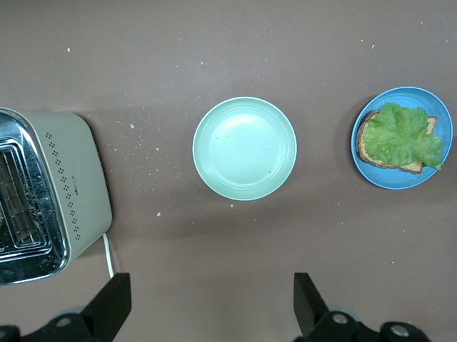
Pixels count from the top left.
**Starting your eye at the toaster @ 56,208 in the image and moving it to the toast slice @ 416,167, does your gaze move left or right?**
right

**Scrolling through this picture from its lower end, which of the toaster @ 56,208 or the sandwich @ 395,137 do you come across first?**
the toaster

**Reading the objects left to right like words in a sentence, does the toaster @ 56,208 come before or after the sandwich @ 395,137?**
before

**If this photo were rotated 360 degrees, which side would the sandwich @ 395,137 be on, right or left?**
right

